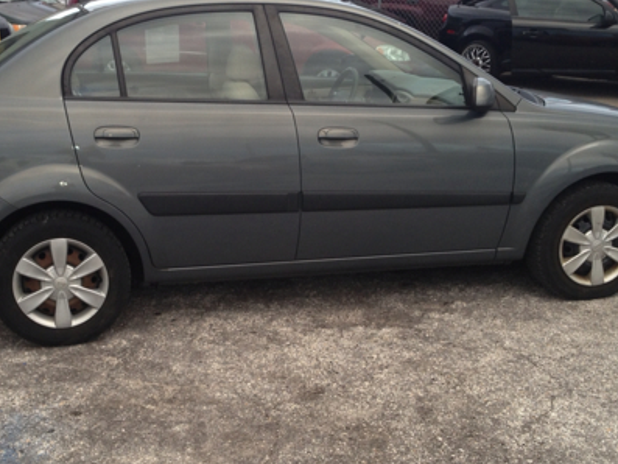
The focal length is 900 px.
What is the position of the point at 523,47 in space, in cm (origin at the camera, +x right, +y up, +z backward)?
(295, 253, -1263)

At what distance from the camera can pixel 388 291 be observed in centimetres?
504

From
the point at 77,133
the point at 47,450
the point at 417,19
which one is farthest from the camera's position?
the point at 417,19

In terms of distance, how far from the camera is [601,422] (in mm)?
3650

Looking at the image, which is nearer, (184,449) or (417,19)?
(184,449)

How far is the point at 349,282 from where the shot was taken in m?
5.19

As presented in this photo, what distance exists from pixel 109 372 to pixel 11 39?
188cm

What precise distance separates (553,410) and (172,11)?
251cm

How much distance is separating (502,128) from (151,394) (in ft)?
7.28

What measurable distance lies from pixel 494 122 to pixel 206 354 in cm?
187

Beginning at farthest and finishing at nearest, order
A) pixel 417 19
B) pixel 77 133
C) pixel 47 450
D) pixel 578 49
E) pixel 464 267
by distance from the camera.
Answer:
pixel 417 19
pixel 578 49
pixel 464 267
pixel 77 133
pixel 47 450

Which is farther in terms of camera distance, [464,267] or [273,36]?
[464,267]

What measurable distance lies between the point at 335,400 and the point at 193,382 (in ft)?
2.08

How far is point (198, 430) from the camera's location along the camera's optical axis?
11.5 ft

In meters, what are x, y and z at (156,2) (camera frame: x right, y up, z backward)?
(-0.74, 1.11, -4.33)

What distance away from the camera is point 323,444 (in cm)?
342

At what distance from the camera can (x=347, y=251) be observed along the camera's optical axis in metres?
4.56

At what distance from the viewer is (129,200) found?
163 inches

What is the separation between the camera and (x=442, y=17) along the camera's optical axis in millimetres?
14587

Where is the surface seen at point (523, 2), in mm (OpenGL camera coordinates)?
(2978, 3189, -12774)

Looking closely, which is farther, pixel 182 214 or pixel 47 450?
pixel 182 214

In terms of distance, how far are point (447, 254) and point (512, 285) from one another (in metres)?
0.63

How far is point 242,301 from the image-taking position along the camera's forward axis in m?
4.89
